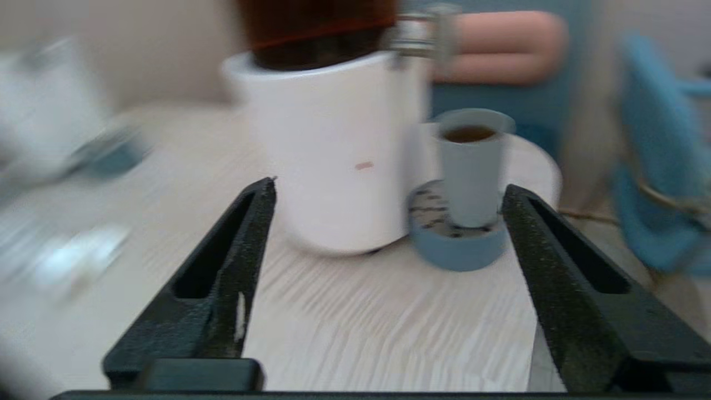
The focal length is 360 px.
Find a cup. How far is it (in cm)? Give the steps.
Position in the image: (472, 131)
Edges: (472, 228), (476, 109)
Span in the image = sqrt((476 - 472)**2 + (228 - 109)**2) = 119 px
Real span ~ 13.3 cm
Depth = focal length * real span / span in the image = 360 * 13.3 / 119 = 40.2 cm
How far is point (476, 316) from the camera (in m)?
0.39
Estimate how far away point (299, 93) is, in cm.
35.8
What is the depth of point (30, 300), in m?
0.52
